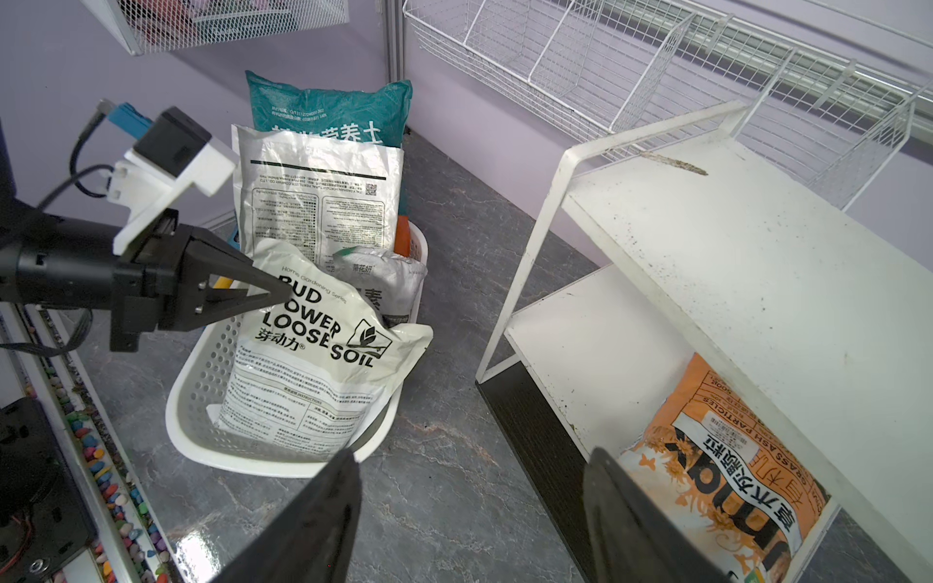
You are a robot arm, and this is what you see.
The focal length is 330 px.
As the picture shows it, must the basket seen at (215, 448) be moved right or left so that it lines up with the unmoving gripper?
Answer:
right
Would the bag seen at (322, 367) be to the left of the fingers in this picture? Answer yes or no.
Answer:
Yes
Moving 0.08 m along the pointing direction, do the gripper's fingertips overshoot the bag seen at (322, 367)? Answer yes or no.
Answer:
No
